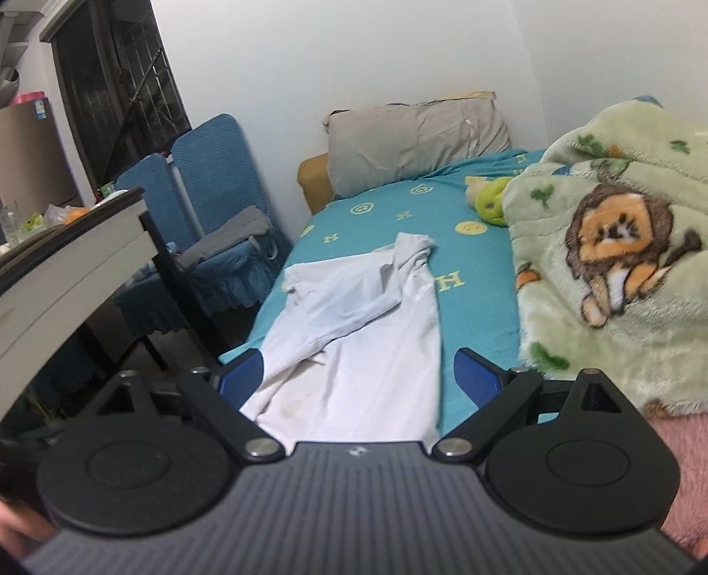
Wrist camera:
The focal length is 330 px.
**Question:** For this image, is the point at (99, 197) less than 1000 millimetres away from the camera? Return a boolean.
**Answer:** False

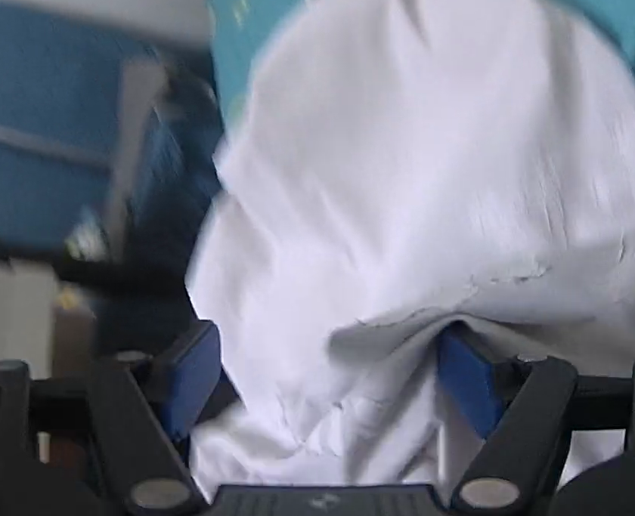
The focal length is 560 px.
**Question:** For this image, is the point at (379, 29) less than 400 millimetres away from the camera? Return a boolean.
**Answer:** True

